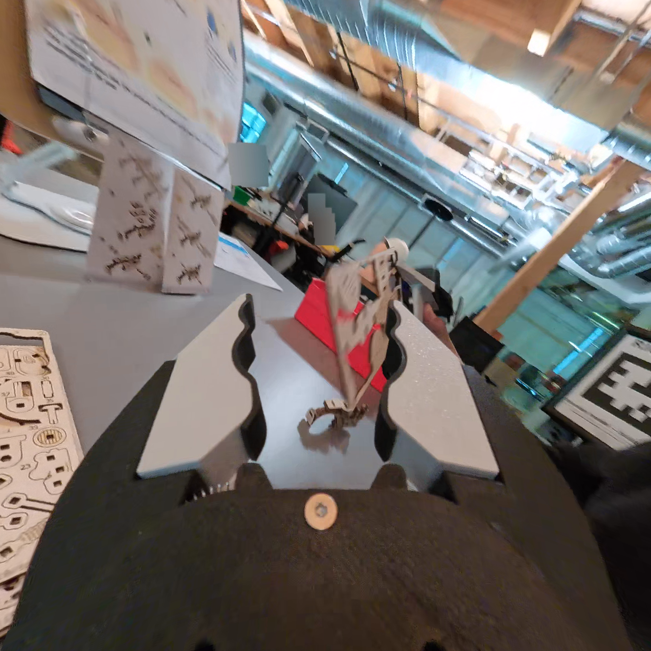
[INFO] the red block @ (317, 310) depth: 0.620 meters
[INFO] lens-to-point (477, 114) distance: 3.802 meters
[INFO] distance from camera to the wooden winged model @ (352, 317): 0.188 meters
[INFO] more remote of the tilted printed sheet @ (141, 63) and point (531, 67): point (531, 67)
